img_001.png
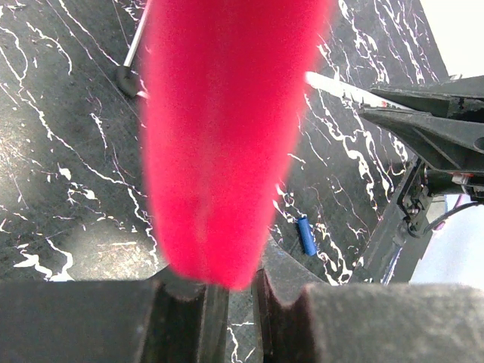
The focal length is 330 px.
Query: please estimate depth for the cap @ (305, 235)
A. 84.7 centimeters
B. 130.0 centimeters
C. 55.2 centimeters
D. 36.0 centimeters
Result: D
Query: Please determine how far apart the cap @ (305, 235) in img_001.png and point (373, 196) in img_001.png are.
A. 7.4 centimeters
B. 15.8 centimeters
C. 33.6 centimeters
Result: B
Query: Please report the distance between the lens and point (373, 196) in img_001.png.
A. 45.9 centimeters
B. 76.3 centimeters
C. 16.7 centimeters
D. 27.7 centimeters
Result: A
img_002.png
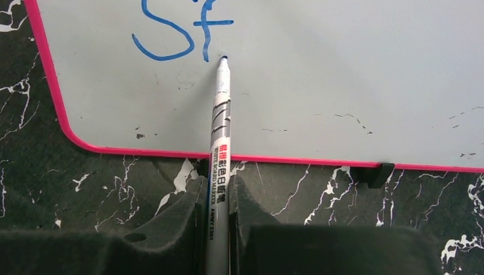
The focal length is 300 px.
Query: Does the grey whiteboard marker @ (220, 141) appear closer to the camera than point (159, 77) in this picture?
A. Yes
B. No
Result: A
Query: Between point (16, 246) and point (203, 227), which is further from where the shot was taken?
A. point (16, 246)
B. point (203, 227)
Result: B
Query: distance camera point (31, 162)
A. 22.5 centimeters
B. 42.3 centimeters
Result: A
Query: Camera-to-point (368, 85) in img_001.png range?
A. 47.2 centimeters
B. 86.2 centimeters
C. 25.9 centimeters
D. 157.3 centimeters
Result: A
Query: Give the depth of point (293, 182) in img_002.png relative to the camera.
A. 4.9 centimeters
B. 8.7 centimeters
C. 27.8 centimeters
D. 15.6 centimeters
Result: C
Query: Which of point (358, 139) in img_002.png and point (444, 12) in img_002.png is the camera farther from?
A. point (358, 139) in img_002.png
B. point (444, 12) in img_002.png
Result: A
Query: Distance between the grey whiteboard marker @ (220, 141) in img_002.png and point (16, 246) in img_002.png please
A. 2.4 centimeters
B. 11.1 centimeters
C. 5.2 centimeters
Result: B
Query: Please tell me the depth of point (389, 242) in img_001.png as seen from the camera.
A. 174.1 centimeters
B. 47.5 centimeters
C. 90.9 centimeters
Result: B
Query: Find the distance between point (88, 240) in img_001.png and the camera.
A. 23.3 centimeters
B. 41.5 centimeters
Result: A
